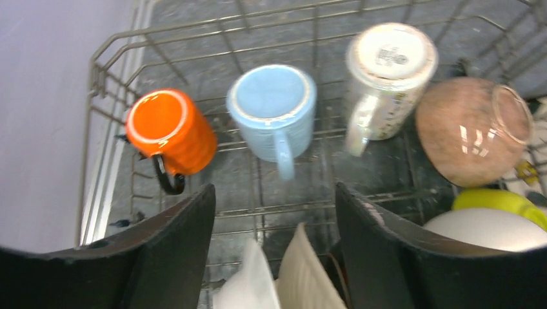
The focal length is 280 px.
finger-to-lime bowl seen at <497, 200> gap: 267 mm
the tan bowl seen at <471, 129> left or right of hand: right
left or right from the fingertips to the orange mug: left
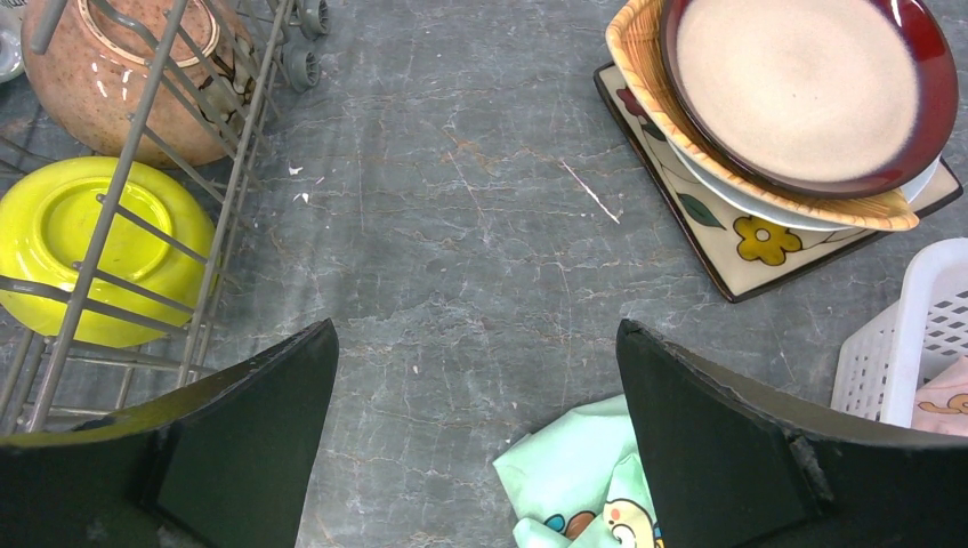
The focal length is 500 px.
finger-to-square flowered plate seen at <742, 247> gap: 288 mm
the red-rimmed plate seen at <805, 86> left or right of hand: right
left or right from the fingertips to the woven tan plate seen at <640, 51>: right
